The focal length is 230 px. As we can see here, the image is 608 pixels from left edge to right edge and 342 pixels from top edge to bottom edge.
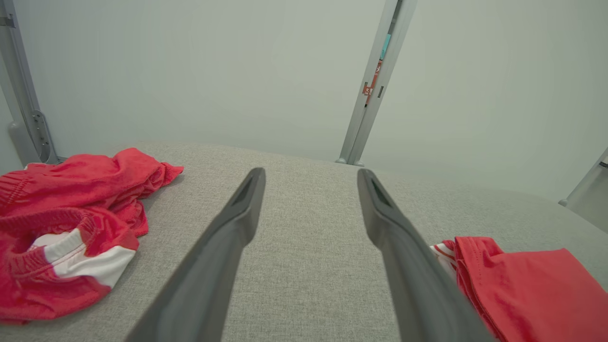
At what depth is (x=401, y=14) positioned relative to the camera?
1.984ft

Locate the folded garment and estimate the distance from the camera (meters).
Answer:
[531,285], 0.230 meters

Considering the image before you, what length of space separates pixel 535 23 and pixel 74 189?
1037 mm

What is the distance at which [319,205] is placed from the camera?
1.081ft

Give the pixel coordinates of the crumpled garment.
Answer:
[71, 228]

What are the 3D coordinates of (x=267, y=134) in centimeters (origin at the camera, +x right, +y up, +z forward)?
(-11.7, 9.5, 74.8)

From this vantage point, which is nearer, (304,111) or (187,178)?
(187,178)

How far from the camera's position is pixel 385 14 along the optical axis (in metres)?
0.60

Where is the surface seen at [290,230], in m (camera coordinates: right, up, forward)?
(-0.016, -0.080, 0.279)

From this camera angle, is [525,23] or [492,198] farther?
[525,23]

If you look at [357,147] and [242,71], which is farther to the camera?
[357,147]

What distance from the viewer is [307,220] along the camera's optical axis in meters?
0.30

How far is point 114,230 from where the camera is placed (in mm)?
200

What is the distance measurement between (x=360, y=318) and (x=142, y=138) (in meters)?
0.81

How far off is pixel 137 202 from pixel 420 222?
0.37m

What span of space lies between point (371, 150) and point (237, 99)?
46.6cm

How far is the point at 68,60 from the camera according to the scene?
61.9cm

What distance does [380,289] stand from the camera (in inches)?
9.23

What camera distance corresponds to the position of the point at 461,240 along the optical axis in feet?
0.81
